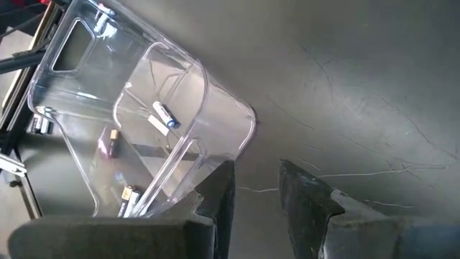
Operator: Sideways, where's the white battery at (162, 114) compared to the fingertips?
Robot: 102 millimetres to the left.
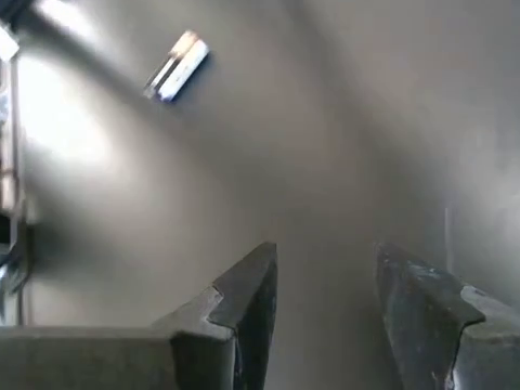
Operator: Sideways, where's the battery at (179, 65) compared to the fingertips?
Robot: 84 millimetres to the left.
